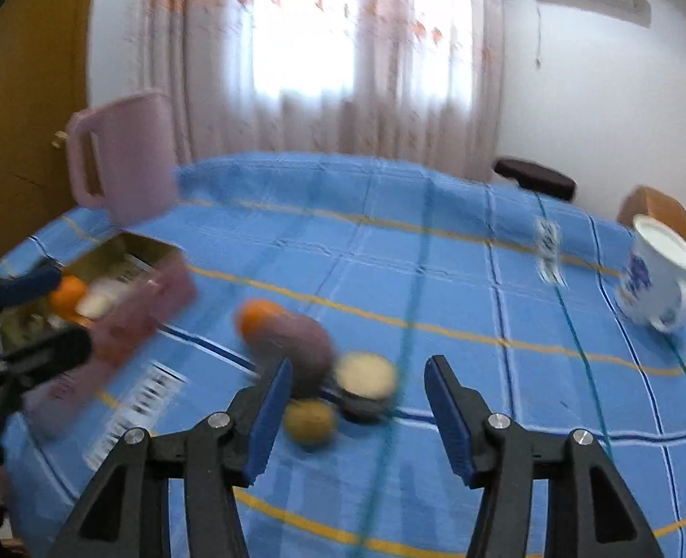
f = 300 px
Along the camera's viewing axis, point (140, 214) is 15.8 inches out.
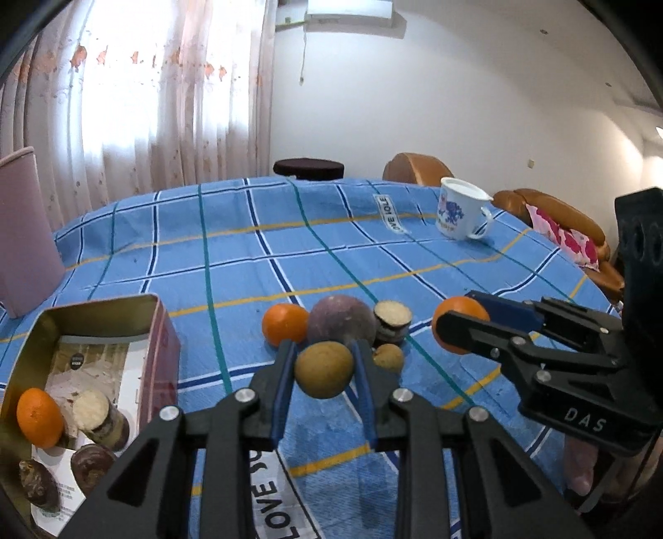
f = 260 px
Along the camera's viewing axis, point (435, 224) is 17.9 inches out.
